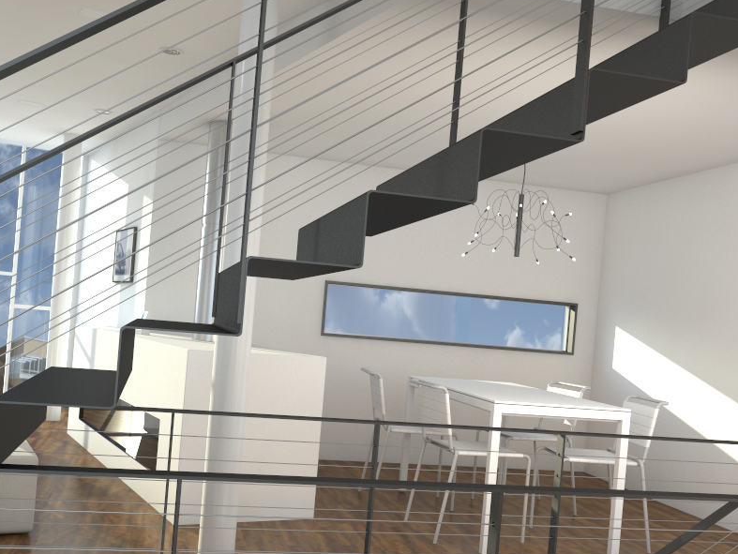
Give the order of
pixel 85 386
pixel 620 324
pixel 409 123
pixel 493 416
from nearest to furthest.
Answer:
1. pixel 85 386
2. pixel 493 416
3. pixel 409 123
4. pixel 620 324

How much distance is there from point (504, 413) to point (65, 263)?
4404mm

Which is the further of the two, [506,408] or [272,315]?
[272,315]

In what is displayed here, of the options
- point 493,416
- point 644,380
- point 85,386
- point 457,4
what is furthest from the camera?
point 644,380

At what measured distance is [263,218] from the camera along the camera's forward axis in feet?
19.7

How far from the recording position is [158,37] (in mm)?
4275

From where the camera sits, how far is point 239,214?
131 inches

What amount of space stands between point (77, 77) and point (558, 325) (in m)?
3.98

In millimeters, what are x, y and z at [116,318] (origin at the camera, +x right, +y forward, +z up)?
(-1985, 6460, -323)

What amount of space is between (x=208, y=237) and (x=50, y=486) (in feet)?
5.63

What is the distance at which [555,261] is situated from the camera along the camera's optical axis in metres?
6.56

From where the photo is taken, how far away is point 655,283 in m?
5.91

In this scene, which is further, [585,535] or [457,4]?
[585,535]

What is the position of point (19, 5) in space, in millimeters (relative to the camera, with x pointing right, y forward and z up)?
(-1657, 3955, 1286)

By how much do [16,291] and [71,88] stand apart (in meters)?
2.93

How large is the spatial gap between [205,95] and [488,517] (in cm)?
291

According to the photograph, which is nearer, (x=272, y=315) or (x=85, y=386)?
(x=85, y=386)

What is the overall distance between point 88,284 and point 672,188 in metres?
4.96

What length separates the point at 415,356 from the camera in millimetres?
6266

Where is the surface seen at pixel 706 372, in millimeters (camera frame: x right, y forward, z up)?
(2110, 5264, -601)

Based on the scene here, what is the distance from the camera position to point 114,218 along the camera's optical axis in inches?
267

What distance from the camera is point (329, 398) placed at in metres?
6.09

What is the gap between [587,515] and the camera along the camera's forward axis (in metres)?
4.95
